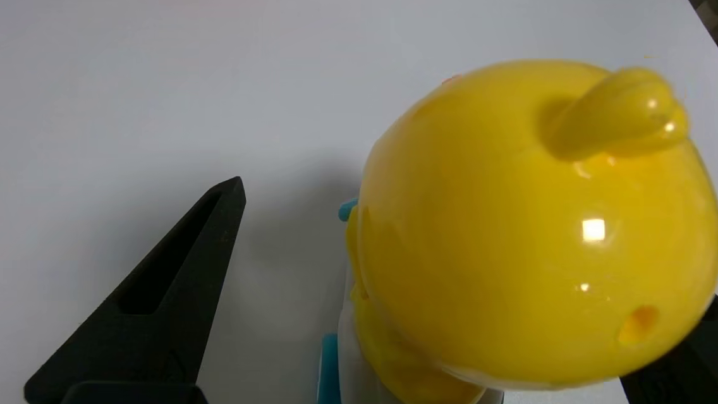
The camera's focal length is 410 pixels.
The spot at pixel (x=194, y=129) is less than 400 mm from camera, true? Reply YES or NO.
YES
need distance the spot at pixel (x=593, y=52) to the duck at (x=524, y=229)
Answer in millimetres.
roughly 243 mm
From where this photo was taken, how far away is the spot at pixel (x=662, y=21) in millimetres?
roughly 265 mm
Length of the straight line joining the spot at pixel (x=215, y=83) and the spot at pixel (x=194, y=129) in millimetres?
roughly 28 mm
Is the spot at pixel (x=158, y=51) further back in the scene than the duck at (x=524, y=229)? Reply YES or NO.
YES
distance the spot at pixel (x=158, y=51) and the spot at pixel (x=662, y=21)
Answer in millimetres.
roughly 304 mm
